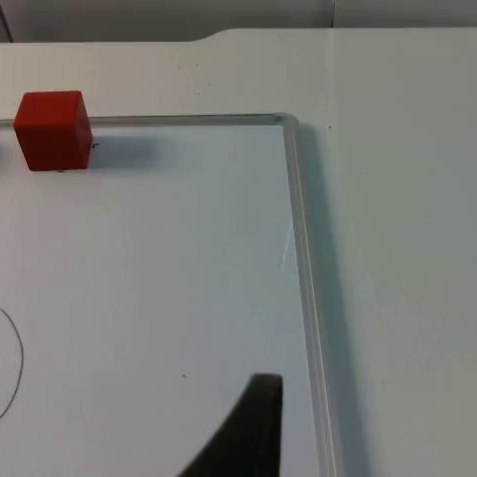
What's the minimum gripper opening that fits around the red cube? I need it in millimeters.
62
Camera-to-red cube range? I need it in millimeters.
503
